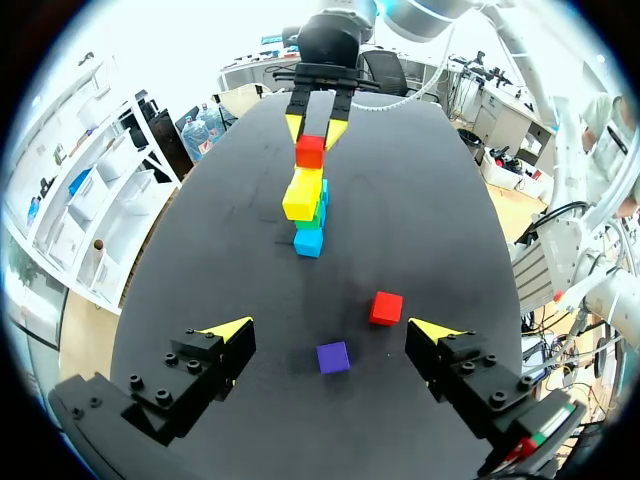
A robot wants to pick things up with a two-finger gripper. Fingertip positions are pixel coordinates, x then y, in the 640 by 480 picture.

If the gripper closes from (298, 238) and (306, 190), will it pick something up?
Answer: No

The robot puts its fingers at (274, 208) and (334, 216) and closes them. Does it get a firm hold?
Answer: Yes

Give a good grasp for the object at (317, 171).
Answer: [[287, 166], [335, 169]]

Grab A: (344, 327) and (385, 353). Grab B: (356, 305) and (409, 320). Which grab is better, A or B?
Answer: B

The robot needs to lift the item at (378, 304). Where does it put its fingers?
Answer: [[362, 307], [404, 315]]

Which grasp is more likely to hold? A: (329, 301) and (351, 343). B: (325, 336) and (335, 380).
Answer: B

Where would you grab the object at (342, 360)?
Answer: [[311, 361], [356, 353]]

